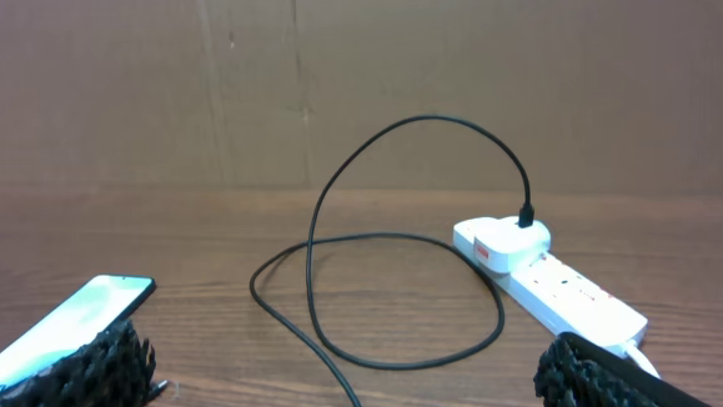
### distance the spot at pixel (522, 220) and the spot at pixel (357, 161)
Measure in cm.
It comes to 29.5 centimeters.

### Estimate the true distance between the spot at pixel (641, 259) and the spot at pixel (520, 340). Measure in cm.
That's roughly 20.1 centimeters.

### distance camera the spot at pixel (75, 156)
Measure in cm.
Around 69.4 centimeters.

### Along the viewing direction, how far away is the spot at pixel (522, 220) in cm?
Roughly 39.4 centimeters from the viewpoint.

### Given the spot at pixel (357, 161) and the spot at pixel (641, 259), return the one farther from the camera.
Probably the spot at pixel (357, 161).

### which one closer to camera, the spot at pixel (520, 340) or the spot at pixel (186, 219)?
Closer: the spot at pixel (520, 340)

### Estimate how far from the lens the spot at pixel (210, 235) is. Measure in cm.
52.4 centimeters from the camera.

